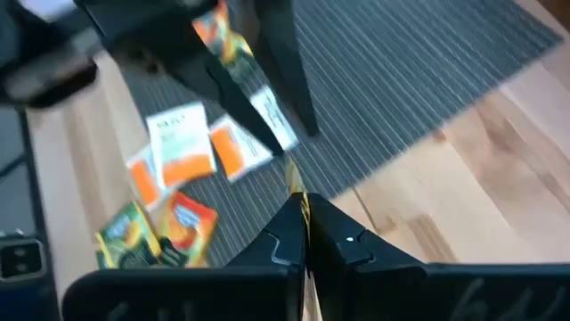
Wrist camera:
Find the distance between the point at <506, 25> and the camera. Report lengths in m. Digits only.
0.239
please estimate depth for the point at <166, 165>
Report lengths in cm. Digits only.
31.4
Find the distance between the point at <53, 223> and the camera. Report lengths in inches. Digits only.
14.4
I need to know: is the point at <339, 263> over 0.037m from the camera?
yes
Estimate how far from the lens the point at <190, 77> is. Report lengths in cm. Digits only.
11.3
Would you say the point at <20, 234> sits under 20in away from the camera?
yes
